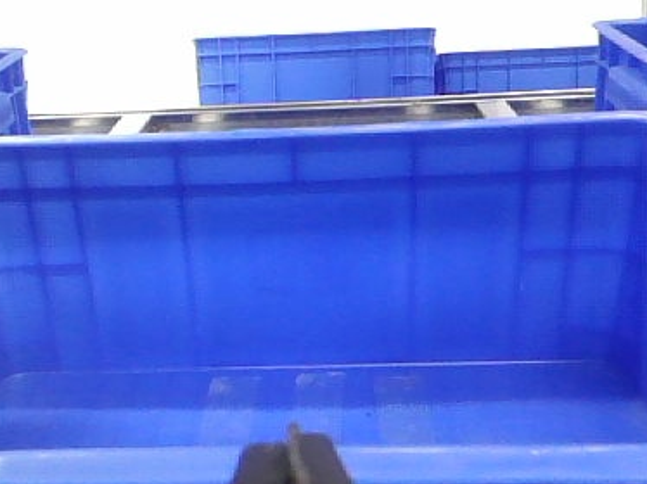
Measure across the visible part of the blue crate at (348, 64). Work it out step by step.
True size ≈ 40.1 cm
Edge pixels: (199, 72), (434, 61)
Size in the image = √((434 − 199)² + (72 − 61)²) = 235 px
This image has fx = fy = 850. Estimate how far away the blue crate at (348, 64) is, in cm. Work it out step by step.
Distance = focal length × true size / size in the image = 850 × 40.1 / 235 = 145.0 cm
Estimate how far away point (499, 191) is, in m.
0.490
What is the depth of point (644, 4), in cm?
176.7
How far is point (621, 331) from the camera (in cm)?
51.2
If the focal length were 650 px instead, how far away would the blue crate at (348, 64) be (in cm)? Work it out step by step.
Distance = focal length × true size / size in the image = 650 × 40.1 / 235 = 110.9 cm
